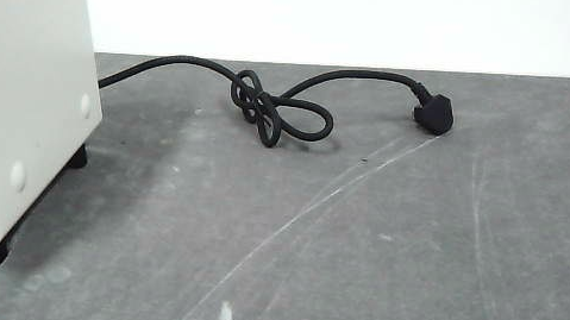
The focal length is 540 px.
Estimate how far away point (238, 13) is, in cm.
70.2
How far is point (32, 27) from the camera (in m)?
0.33
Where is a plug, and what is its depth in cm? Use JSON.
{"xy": [433, 114], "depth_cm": 51.6}
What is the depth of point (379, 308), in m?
0.32
